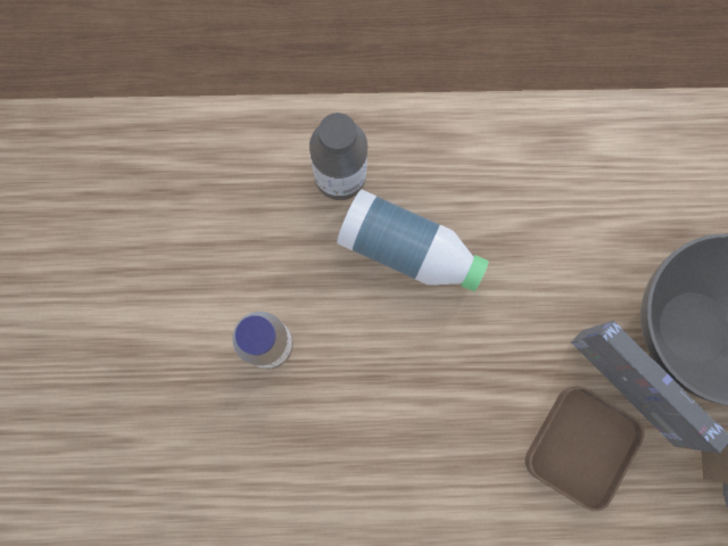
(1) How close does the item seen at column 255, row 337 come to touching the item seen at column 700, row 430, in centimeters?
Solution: ~25.0 cm
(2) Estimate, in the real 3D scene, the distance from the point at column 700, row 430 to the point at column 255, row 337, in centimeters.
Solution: ~35.1 cm
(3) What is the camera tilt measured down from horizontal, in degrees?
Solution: ~79°
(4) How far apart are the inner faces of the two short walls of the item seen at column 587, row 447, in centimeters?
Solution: ~8.4 cm
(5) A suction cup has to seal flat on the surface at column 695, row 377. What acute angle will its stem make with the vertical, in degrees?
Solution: ~49°
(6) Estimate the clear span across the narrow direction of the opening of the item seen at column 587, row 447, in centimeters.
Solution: ~7.3 cm
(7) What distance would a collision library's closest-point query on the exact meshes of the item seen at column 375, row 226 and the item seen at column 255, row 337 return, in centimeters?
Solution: ~8.5 cm
